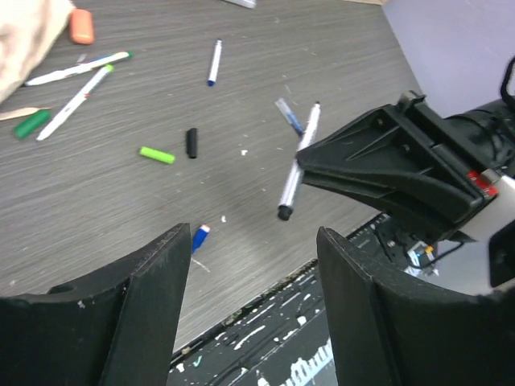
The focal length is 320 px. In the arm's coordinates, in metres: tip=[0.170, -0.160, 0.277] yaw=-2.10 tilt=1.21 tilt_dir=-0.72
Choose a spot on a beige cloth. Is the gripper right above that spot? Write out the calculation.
Beige cloth: at (30, 23)
Where the gripper would land: (153, 262)
Error right in the picture: about -0.160 m
Error up in the picture: about 0.242 m
Picture right, in the arm's axes = (cos(yaw), sin(yaw)) = (cos(-2.10), sin(-2.10)) = (-0.505, -0.863)
Picture up, in the arm's axes = (-sin(yaw), cos(yaw)) = (0.863, -0.505)
Move = error right * picture right + error up * picture up = -0.160 * (-0.505, -0.863) + 0.242 * (0.863, -0.505) = (0.290, 0.016) m
Target = tip + move = (0.170, -0.160) + (0.290, 0.016) = (0.460, -0.144) m
Length of the move = sqrt(0.290^2 + 0.016^2) = 0.290 m
Lined up (within 0.02 m)? 0.290 >= 0.02, so no
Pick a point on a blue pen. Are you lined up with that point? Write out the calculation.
Blue pen: at (282, 104)
Where the gripper would land: (153, 262)
Error right in the picture: about 0.178 m
Error up in the picture: about 0.262 m
Picture right, in the arm's axes = (cos(yaw), sin(yaw)) = (cos(-2.10), sin(-2.10)) = (-0.505, -0.863)
Picture up, in the arm's axes = (-sin(yaw), cos(yaw)) = (0.863, -0.505)
Move = error right * picture right + error up * picture up = 0.178 * (-0.505, -0.863) + 0.262 * (0.863, -0.505) = (0.136, -0.286) m
Target = tip + move = (0.170, -0.160) + (0.136, -0.286) = (0.306, -0.446) m
Length of the move = sqrt(0.136^2 + (-0.286)^2) = 0.317 m
Lined up (within 0.02 m)? 0.317 >= 0.02, so no
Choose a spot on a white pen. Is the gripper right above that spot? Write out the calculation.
White pen: at (83, 94)
Where the gripper would land: (153, 262)
Error right in the picture: about -0.104 m
Error up in the picture: about 0.193 m
Picture right, in the arm's axes = (cos(yaw), sin(yaw)) = (cos(-2.10), sin(-2.10)) = (-0.505, -0.863)
Picture up, in the arm's axes = (-sin(yaw), cos(yaw)) = (0.863, -0.505)
Move = error right * picture right + error up * picture up = -0.104 * (-0.505, -0.863) + 0.193 * (0.863, -0.505) = (0.219, -0.008) m
Target = tip + move = (0.170, -0.160) + (0.219, -0.008) = (0.389, -0.168) m
Length of the move = sqrt(0.219^2 + (-0.008)^2) = 0.219 m
Lined up (within 0.02 m)? 0.219 >= 0.02, so no
